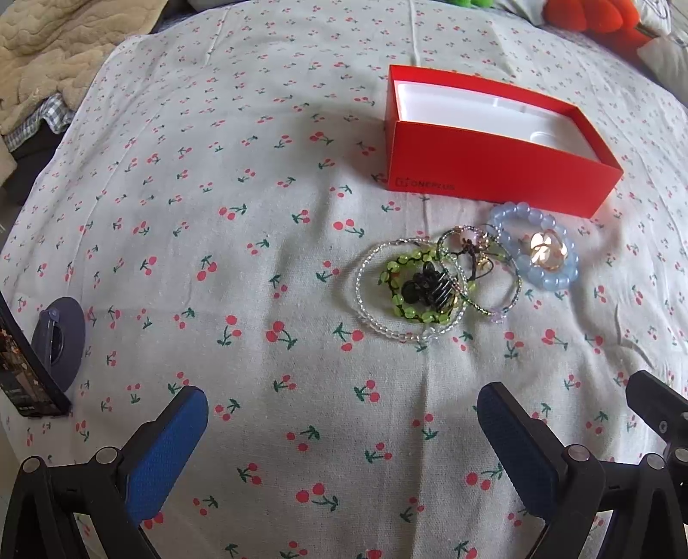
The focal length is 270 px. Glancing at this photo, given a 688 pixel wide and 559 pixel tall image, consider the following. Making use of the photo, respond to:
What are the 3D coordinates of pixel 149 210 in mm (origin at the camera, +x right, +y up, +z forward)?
(-154, 62, 211)

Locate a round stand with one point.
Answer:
[69,339]

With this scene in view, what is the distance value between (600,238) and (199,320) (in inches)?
11.73

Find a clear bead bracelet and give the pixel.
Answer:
[365, 314]

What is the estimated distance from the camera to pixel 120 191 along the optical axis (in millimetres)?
229

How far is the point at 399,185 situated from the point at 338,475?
18.0cm

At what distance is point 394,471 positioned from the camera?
0.126 m

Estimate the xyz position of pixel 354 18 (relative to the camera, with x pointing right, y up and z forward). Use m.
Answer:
(0.015, 0.402, 0.342)

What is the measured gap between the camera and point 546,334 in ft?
0.521

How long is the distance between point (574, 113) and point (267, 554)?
0.391m

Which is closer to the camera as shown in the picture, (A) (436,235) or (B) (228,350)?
(B) (228,350)

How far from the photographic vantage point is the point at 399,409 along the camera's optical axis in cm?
14.0

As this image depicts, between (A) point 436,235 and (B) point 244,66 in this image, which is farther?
(B) point 244,66

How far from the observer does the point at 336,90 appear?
272 millimetres

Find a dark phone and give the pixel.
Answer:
(26, 369)

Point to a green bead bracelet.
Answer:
(399, 265)

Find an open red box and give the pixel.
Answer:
[494,165]

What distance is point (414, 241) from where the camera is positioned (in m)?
0.188

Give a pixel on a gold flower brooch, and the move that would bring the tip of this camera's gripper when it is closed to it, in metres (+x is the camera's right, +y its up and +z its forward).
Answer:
[545, 252], offset (0.140, 0.061, 0.057)

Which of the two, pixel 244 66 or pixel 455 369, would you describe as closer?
pixel 455 369

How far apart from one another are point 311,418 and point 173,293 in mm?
115

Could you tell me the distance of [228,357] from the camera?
0.158 m

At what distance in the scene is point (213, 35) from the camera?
36.0cm
